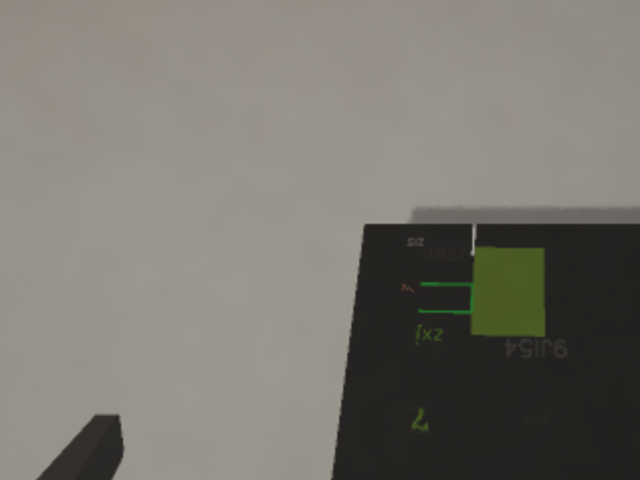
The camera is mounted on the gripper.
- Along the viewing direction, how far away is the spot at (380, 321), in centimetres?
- around 21.7 cm
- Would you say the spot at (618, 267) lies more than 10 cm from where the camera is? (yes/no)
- yes
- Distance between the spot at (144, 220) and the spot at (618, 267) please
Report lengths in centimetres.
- around 14.3 cm
